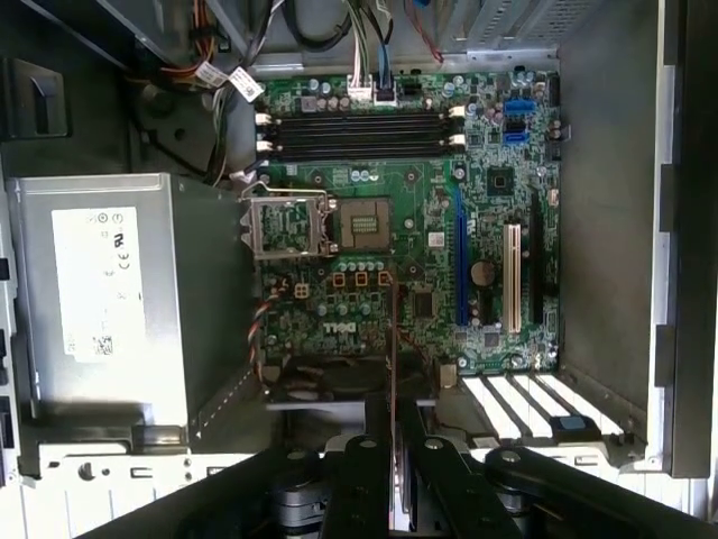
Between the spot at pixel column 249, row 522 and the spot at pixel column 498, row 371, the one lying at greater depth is the spot at pixel column 498, row 371.
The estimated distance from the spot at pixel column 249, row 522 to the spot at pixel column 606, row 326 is 28 centimeters.
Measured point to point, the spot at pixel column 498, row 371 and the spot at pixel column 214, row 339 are 23 centimeters apart.
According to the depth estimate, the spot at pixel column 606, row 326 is 30 centimeters from the camera.
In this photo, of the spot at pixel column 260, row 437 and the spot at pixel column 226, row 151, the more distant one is the spot at pixel column 226, row 151.
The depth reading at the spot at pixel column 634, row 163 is 26 centimeters.
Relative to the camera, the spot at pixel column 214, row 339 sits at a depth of 27 centimeters.
